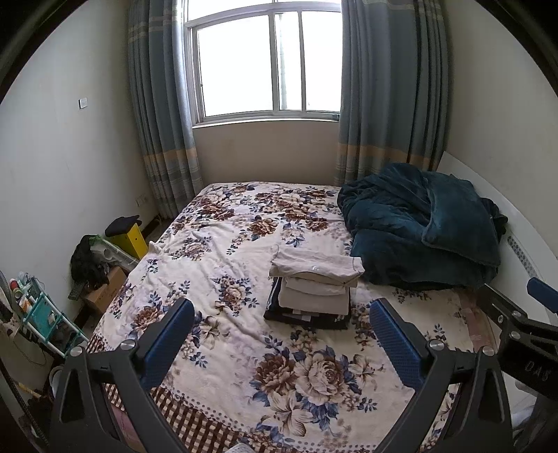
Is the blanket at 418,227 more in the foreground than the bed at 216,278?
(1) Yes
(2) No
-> 1
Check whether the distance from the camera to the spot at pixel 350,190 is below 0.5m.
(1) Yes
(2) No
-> 2
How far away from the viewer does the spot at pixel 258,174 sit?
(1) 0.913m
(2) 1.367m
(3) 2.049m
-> 2
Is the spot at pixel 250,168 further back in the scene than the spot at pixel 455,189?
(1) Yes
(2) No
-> 1
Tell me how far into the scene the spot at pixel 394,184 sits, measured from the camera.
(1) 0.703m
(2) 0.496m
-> 1
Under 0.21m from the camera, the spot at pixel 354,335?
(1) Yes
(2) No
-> 2
